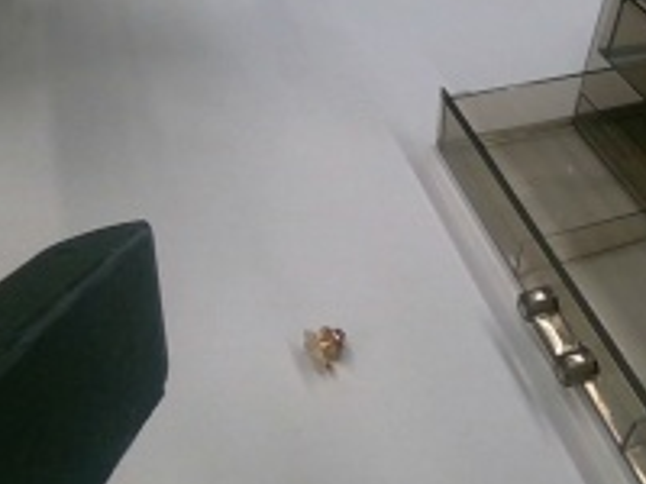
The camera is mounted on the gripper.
Q1. Depth-wise, which is further back, pixel x=237, y=37 or pixel x=511, y=288? Tell me briefly.
A1. Depth comparison of pixel x=237, y=37 and pixel x=511, y=288: the farther is pixel x=237, y=37.

Q2. Which of these is closer to the viewer: pixel x=405, y=156 or pixel x=256, y=408? Tell me briefly.
A2. Weighing pixel x=405, y=156 against pixel x=256, y=408 for camera distance, the nearer is pixel x=256, y=408.

Q3. I'm wondering how far pixel x=340, y=440 is from pixel x=237, y=37. Tell me briefly.
A3. In the real scene, pixel x=237, y=37 and pixel x=340, y=440 are separated by 22.9 centimetres, point to point.

Q4. From the camera's point of view, is pixel x=615, y=27 more than 50 centimetres away? Write 1 for yes and 0 for no.
A4. 0

Q5. distance camera pixel x=340, y=440
Tell me briefly.
A5. The estimated depth of pixel x=340, y=440 from the camera is 21.0 centimetres.

Q6. Give the depth of pixel x=95, y=1 relative to the camera. Tell me briefly.
A6. The range from the camera to pixel x=95, y=1 is 38.6 centimetres.

